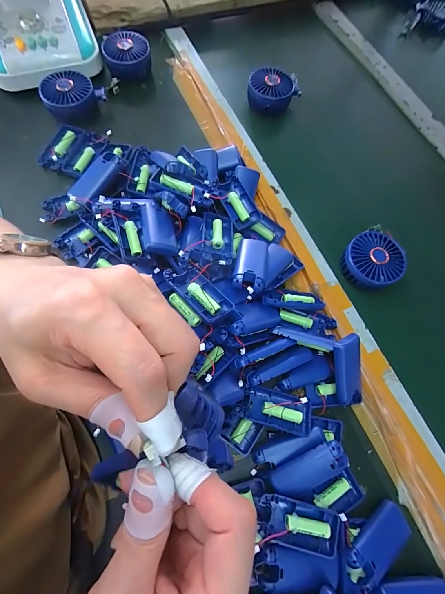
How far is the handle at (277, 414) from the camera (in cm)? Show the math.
Opposite edges: (244, 407), (310, 426)
Physical size ≈ 8.7 cm
Size in the image = sqrt((310 - 244)^2 + (426 - 407)^2) = 69 px
Focal length ≈ 280 px
Distance from the camera = focal length * physical size / size in the image = 280 * 8.7 / 69 = 35.3 cm
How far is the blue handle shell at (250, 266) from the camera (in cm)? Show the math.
Opposite edges: (256, 239), (250, 293)
Physical size ≈ 7.6 cm
Size in the image = sqrt((256 - 250)^2 + (293 - 239)^2) = 54 px
Distance from the camera = focal length * physical size / size in the image = 280 * 7.6 / 54 = 39.4 cm
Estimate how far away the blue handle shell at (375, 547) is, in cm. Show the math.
Opposite edges: (400, 509), (348, 593)
Physical size ≈ 11.7 cm
Size in the image = sqrt((400 - 348)^2 + (593 - 509)^2) = 99 px
Distance from the camera = focal length * physical size / size in the image = 280 * 11.7 / 99 = 33.1 cm
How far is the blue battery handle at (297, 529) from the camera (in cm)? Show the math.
Opposite edges: (257, 514), (339, 532)
Physical size ≈ 9.7 cm
Size in the image = sqrt((339 - 257)^2 + (532 - 514)^2) = 84 px
Distance from the camera = focal length * physical size / size in the image = 280 * 9.7 / 84 = 32.3 cm
